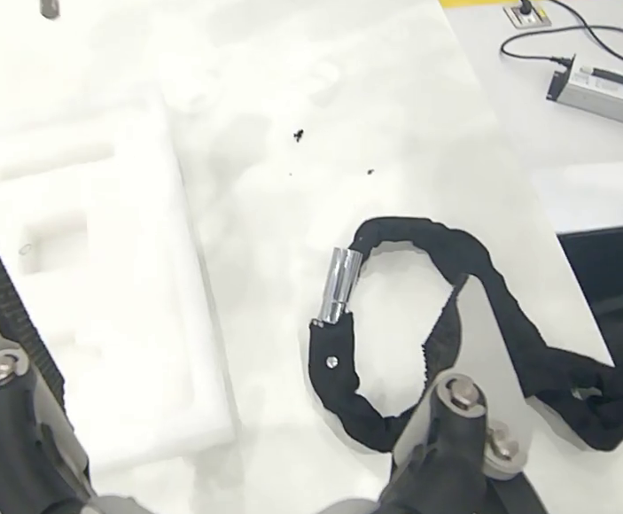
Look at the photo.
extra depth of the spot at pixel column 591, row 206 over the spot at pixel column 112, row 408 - 43.6 cm
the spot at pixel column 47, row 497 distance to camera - 6.1 cm
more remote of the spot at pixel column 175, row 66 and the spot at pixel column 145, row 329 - the spot at pixel column 175, row 66
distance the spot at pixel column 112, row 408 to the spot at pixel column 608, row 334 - 68.7 cm
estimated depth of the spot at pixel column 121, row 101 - 36.0 cm
